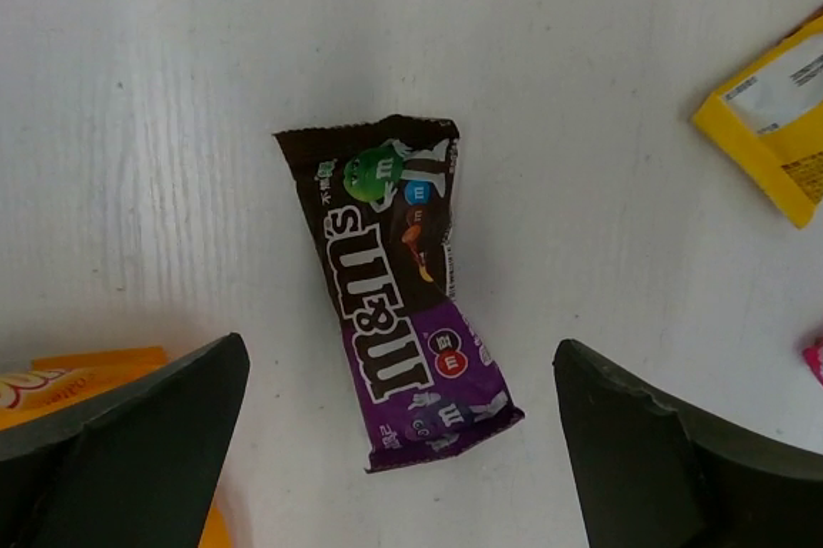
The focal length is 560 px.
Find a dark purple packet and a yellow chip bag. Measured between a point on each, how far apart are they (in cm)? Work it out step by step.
Dark purple packet: at (372, 183), depth ~ 18.4 cm
Yellow chip bag: at (795, 119), depth ~ 19.6 cm
Offset in the image plane ~ 15.1 cm
Depth offset = 19.6 - 18.4 = 1.2 cm
Total distance = sqrt(offset in the image plane**2 + depth offset**2) = sqrt(15.1**2 + 1.2**2) = 15.1 cm
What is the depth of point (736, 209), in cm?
22.4
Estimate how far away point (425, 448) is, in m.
0.21
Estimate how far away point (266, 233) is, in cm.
20.3
